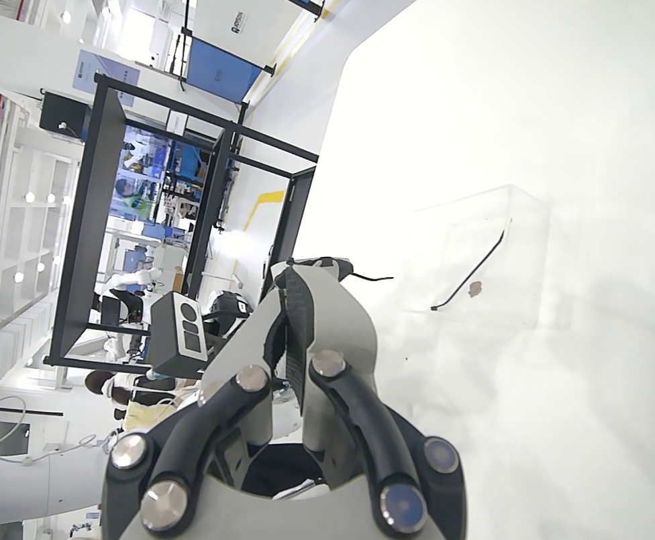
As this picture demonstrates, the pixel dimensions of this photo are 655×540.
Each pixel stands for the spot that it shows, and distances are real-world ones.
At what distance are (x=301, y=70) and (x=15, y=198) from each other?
12.311ft

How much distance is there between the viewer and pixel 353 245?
1.534 feet

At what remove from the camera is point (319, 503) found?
5.9 centimetres

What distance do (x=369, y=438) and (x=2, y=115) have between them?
15.993 ft

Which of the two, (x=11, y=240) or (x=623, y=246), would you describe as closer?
(x=623, y=246)

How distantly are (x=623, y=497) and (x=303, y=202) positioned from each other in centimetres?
110.5

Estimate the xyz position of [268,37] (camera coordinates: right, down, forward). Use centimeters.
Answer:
(-67.9, -264.4, 360.8)

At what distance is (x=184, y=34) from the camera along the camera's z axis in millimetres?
3704

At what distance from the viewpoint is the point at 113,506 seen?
57mm

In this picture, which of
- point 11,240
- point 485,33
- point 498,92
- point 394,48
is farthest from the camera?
point 11,240

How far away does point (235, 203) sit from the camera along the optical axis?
418.3 cm

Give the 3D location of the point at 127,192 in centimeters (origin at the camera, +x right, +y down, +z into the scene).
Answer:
(-249.4, -92.4, 378.7)

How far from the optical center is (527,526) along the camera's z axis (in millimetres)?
206

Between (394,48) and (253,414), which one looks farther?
(394,48)

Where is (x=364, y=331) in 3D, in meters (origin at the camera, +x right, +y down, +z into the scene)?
(0.010, 0.019, 0.095)

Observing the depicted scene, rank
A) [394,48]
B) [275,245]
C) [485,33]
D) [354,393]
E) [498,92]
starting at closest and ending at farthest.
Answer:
[354,393], [498,92], [485,33], [394,48], [275,245]

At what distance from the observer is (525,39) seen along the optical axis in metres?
0.29

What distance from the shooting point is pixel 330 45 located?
2.68 meters

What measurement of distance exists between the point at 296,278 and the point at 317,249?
0.45 m

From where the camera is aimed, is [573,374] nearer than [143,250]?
Yes

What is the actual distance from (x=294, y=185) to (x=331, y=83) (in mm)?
1586

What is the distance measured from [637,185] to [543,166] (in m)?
0.07

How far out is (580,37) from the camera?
0.814 ft
